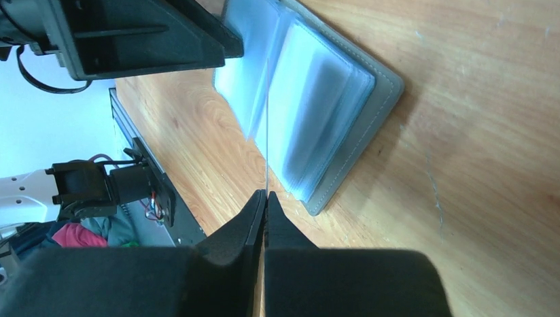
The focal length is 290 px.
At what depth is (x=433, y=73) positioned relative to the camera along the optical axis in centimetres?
12.4

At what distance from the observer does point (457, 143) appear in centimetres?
12.3

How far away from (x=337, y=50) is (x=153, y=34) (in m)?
0.105

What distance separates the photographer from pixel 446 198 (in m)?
0.131

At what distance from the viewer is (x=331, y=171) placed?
6.97 inches

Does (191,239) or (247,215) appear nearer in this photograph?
(247,215)

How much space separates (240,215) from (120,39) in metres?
0.135

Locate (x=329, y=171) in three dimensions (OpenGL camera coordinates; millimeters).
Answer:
(30, -8, -178)

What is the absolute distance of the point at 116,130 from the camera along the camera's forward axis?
2.384 feet

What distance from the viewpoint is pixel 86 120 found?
695mm

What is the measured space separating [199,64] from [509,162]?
0.160m

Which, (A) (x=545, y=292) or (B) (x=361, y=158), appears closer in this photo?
(A) (x=545, y=292)

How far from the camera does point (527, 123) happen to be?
0.103 m

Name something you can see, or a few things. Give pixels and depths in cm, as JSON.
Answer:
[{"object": "holder", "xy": [331, 105], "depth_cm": 16.1}]

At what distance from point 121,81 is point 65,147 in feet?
0.849

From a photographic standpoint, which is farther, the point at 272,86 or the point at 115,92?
the point at 115,92

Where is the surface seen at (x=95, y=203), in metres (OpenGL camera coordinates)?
(-0.279, -0.068, -0.436)

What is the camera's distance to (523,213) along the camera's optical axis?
0.110m
